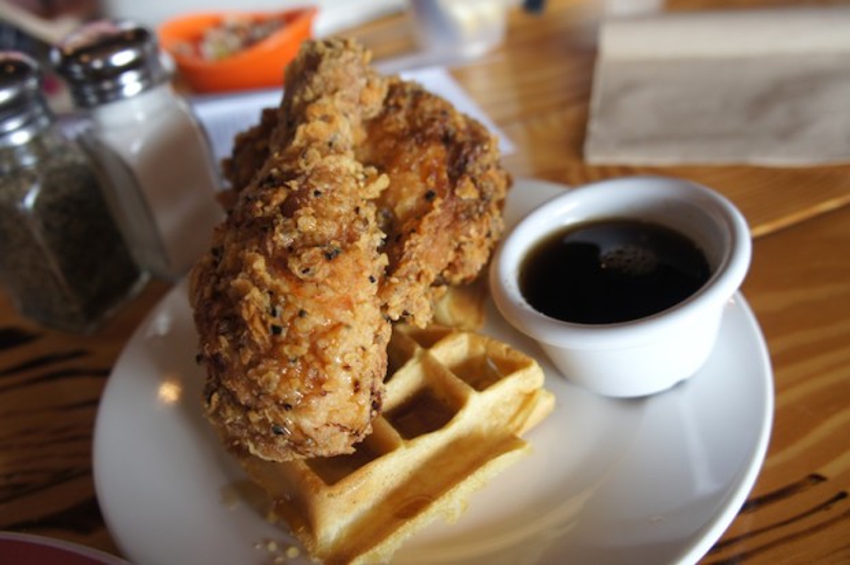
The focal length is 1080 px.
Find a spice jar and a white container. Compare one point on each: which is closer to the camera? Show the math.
Spice jar: pixel (144, 144), depth ≈ 41.1 cm
White container: pixel (646, 336), depth ≈ 31.3 cm
Comparison: 31.3 < 41.1
Answer: white container
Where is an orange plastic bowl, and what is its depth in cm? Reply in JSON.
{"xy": [240, 62], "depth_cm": 54.1}
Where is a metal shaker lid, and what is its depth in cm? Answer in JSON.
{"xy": [108, 62], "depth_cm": 39.7}
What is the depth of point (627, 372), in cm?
32.9
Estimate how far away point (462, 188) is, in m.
0.347
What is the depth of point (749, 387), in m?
0.329
